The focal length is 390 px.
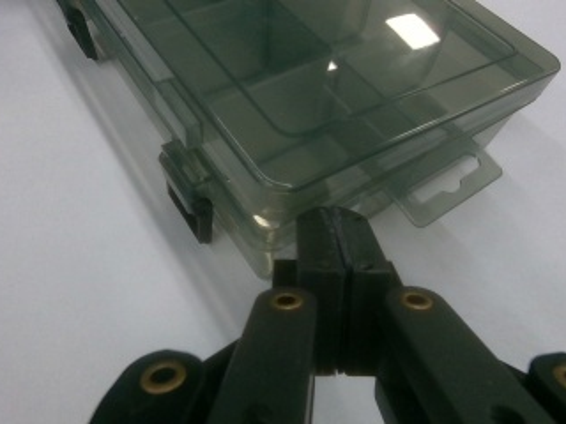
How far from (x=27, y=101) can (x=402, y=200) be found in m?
0.170

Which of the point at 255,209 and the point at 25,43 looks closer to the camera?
the point at 255,209

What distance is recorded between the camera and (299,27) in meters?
0.155

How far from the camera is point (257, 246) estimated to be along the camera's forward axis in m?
0.099

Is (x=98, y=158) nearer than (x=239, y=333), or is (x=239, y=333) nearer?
(x=239, y=333)

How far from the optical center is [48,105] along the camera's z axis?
176 millimetres

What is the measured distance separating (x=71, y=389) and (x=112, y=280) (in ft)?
0.117

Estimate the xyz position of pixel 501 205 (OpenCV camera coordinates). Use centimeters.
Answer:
(9.4, -0.3, 16.3)

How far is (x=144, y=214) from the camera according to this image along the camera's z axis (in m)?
0.151

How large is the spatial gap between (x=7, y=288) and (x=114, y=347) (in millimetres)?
44

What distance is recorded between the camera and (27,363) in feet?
0.398

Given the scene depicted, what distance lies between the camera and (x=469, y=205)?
0.162 metres

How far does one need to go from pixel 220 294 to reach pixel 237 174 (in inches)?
1.97

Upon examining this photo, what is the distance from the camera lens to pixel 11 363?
0.121m

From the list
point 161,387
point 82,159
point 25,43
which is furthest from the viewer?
point 25,43

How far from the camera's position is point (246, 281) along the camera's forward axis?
139mm

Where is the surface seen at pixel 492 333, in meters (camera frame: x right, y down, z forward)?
(0.075, 0.043, 0.134)
